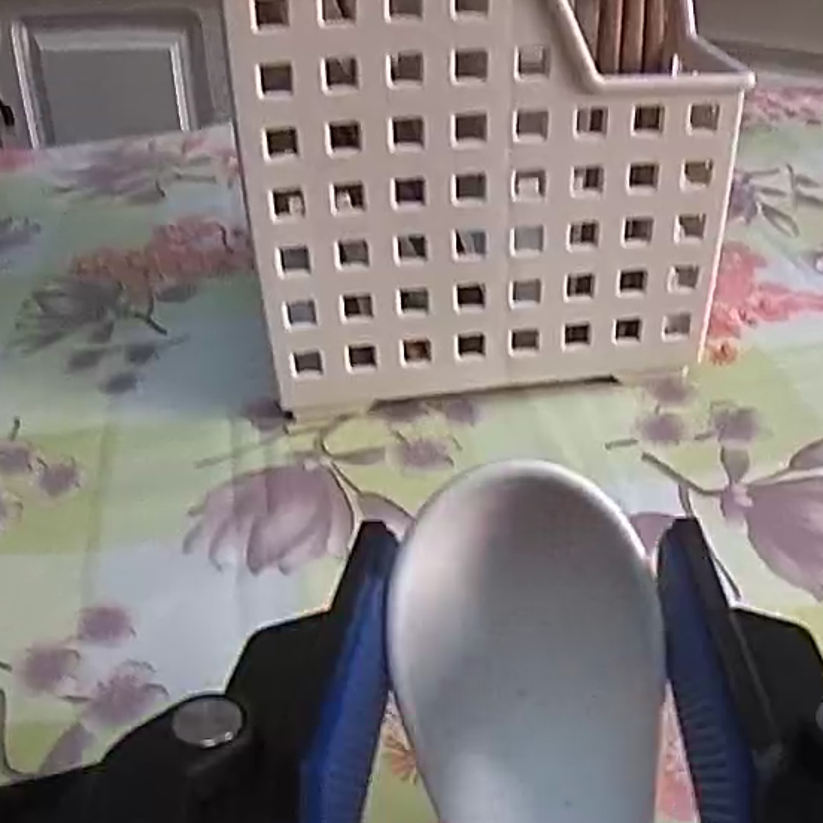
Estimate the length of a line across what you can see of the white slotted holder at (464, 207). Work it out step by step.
True size ≈ 14.1 cm
Opposite edges: (242, 168), (739, 109)
Size in pixels = √((739 − 242)² + (168 − 109)²) = 500 px
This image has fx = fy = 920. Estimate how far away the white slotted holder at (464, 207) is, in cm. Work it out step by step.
Depth = focal length × true size ÷ size in pixels = 920 × 14.1 ÷ 500 = 25.9 cm
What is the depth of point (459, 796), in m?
0.115
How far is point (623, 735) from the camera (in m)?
0.118
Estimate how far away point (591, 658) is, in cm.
12.0
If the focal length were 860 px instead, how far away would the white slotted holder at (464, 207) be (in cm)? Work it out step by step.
Depth = focal length × true size ÷ size in pixels = 860 × 14.1 ÷ 500 = 24.3 cm
